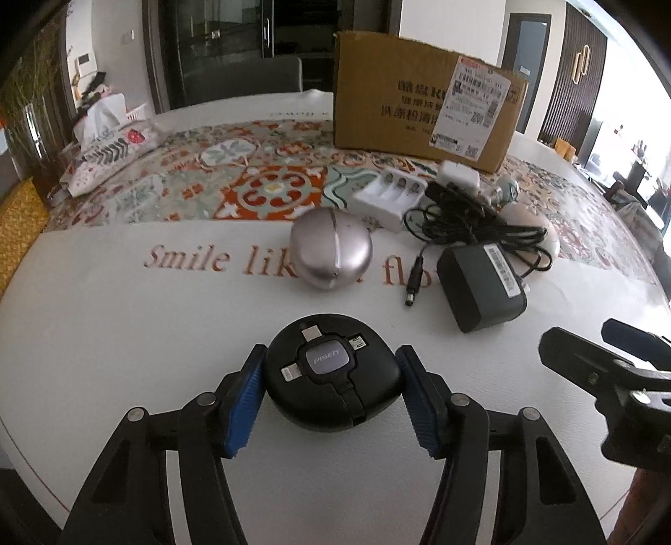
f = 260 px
will need to grip the silver egg-shaped case, how wide is it
5.0 centimeters
I'm trying to tell which is farther from the camera, the white battery charger or the silver egg-shaped case.
the white battery charger
Which sits in front relative to the camera, the black power adapter or the cardboard box?
the black power adapter
